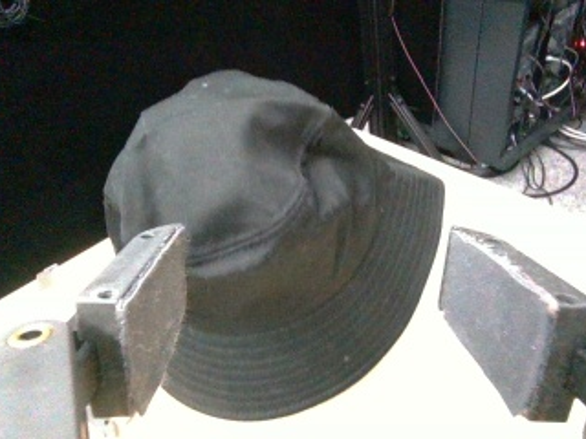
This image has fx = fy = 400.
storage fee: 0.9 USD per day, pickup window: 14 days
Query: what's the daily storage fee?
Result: The storage fee is 0.9 USD per day.
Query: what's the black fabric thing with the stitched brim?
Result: a bucket hat
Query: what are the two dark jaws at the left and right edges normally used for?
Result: gripping objects
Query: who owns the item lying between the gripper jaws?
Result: Can't tell who owns it from the photo.
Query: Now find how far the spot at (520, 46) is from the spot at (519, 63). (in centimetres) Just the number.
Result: 5.0
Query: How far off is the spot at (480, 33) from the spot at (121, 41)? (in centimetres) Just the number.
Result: 102.6
